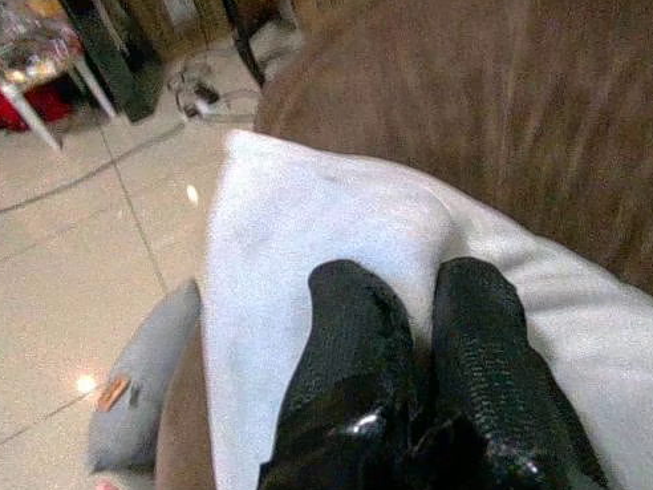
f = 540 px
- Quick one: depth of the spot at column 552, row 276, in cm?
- Approx. 9.8 cm.
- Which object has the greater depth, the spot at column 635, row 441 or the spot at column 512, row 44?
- The spot at column 512, row 44.
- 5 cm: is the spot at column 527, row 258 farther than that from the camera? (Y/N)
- Y.
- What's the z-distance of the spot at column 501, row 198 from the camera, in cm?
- Approx. 57.6 cm.
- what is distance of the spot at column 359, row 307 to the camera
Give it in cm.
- Approx. 7.6 cm.
